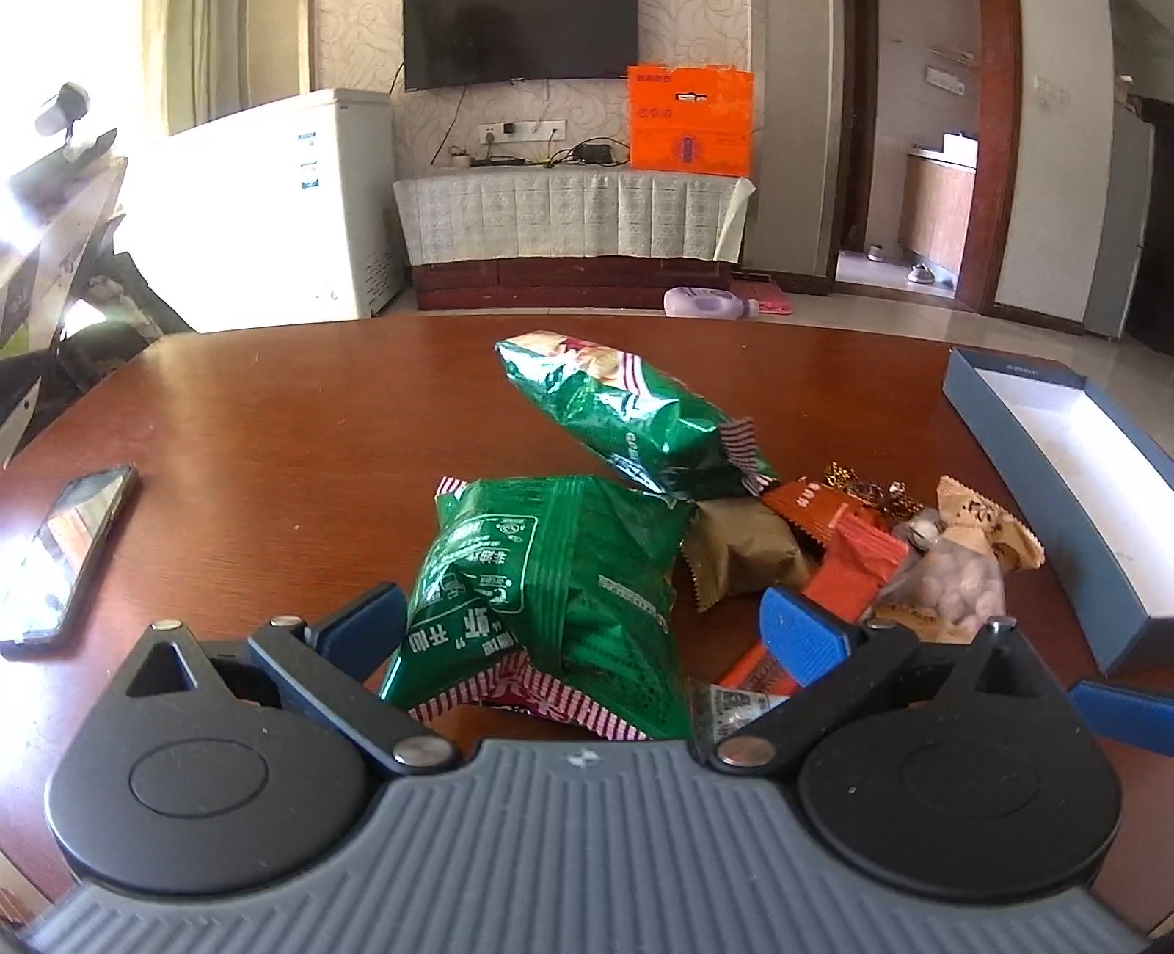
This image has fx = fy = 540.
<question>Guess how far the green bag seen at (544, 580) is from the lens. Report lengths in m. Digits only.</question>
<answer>0.149</answer>
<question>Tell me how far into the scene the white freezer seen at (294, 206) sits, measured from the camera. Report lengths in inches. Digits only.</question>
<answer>59.5</answer>
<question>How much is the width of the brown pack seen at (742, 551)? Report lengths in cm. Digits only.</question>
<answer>4.9</answer>
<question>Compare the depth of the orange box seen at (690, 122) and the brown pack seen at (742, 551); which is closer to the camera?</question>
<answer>brown pack</answer>
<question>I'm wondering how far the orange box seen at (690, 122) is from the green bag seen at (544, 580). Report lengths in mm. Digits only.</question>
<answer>1826</answer>
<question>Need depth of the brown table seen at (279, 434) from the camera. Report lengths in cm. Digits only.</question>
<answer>34.4</answer>
